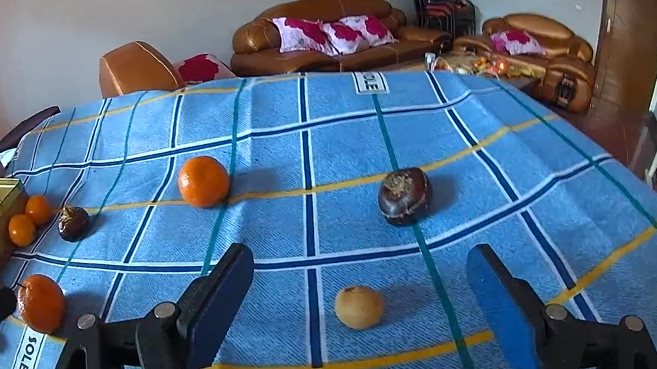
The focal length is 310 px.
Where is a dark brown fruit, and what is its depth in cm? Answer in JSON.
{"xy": [404, 203], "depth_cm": 21.5}
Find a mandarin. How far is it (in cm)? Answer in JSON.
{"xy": [203, 181], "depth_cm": 23.0}
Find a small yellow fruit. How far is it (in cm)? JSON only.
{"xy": [359, 307], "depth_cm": 14.9}
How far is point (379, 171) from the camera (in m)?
0.270
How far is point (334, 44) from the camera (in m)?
2.347
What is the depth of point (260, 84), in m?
0.340
